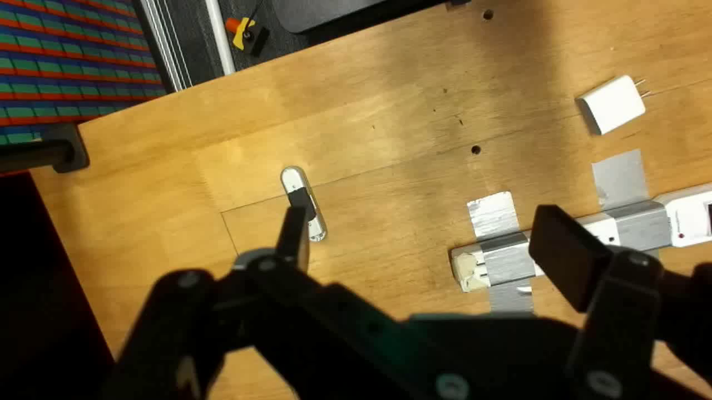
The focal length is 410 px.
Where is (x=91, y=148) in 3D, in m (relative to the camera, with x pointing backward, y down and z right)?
(-0.498, -0.066, -0.324)

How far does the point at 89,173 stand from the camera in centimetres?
50.6

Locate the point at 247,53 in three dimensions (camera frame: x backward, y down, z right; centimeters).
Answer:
(-105.7, -38.6, -28.4)

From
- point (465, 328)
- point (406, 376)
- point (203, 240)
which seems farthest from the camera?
point (203, 240)

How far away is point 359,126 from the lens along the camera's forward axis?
44.9 centimetres

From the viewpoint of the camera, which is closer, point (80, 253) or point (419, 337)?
point (419, 337)

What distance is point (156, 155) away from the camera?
489mm

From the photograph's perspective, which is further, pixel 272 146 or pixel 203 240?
pixel 203 240

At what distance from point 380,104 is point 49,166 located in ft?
1.402

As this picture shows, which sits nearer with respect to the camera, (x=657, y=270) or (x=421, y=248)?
(x=657, y=270)

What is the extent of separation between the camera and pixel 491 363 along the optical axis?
0.082m

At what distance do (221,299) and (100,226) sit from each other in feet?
1.648

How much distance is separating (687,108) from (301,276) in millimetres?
463

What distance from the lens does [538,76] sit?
41.4 centimetres

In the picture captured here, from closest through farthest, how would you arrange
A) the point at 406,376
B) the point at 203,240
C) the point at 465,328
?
the point at 406,376, the point at 465,328, the point at 203,240

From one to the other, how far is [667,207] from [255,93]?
0.442 meters

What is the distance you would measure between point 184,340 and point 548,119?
42.4 centimetres

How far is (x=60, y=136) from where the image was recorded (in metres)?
0.496

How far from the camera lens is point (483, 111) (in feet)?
1.406

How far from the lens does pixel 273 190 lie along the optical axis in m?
0.479

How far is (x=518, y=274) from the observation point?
0.431 m

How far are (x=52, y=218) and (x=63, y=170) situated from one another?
0.070 meters

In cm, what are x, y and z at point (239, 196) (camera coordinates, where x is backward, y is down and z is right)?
(-48.6, -0.6, -14.1)
